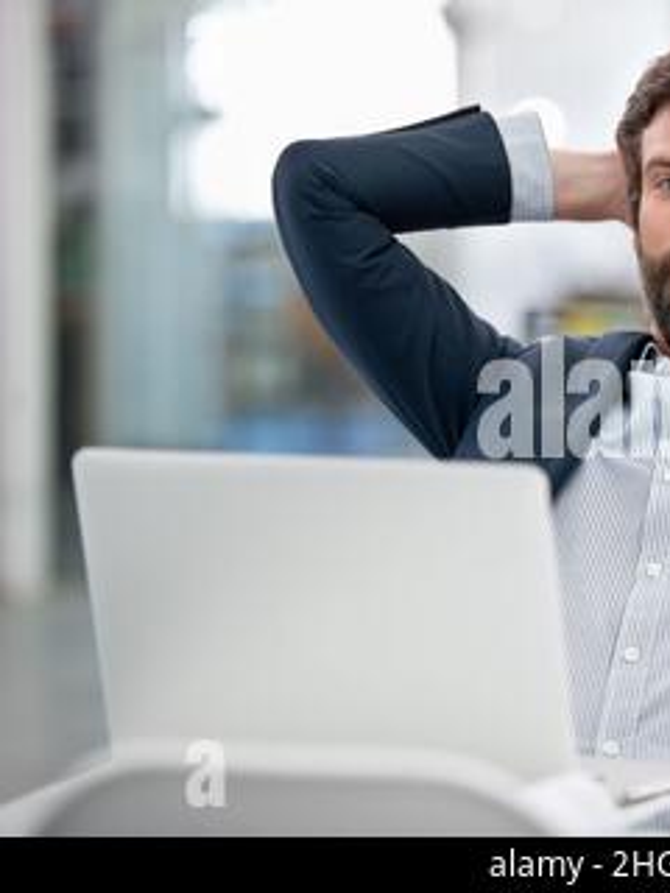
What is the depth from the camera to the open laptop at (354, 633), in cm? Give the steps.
Opposite edges: (91, 604), (561, 620)
Physical size across the line of sight ≈ 30.1 cm
Size in the image = √((561 - 91)² + (620 - 604)²) = 470 px
Focal length ≈ 4360 px
Depth = focal length × physical size / size in the image = 4360 × 30.1 / 470 = 279.2 cm
